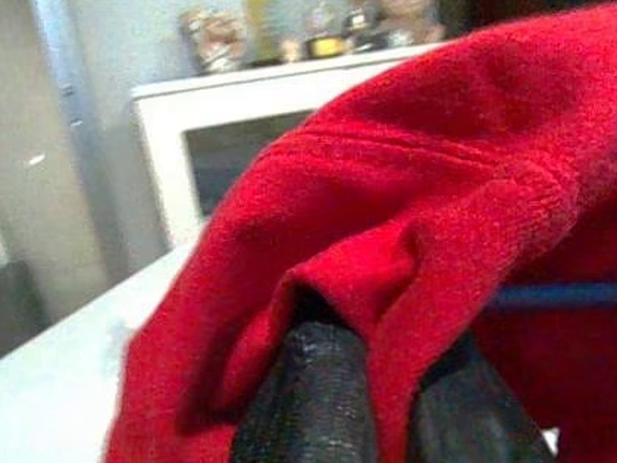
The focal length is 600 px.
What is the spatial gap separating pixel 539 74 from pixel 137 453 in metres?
0.080

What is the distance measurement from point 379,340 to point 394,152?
0.032 metres

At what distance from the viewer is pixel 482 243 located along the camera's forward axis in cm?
6.7

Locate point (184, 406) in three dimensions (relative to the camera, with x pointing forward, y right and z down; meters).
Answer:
(0.082, -0.017, 0.024)

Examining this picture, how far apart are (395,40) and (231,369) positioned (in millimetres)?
1057

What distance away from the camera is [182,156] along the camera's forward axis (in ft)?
3.358

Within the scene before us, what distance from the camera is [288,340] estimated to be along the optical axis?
7.4cm

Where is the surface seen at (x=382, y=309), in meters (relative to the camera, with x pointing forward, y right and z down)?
(0.072, 0.009, 0.009)

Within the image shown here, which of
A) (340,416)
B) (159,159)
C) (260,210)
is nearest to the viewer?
(340,416)

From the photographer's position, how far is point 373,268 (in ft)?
0.246

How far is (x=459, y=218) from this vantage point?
2.82 inches

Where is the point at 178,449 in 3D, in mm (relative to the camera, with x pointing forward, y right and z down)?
(84, -19, 31)

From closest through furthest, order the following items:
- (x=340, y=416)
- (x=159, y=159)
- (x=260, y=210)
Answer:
(x=340, y=416)
(x=260, y=210)
(x=159, y=159)

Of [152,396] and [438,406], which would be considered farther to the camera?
[152,396]

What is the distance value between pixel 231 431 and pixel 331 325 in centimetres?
2.3

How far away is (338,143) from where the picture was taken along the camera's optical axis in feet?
0.303

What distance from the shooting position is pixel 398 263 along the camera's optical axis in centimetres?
7.4

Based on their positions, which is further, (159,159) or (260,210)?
(159,159)

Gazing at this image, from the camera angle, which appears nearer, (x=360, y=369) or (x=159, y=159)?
(x=360, y=369)

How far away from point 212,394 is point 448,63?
0.058 m

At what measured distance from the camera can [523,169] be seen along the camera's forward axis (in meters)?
0.074

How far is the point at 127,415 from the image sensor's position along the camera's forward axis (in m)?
0.092
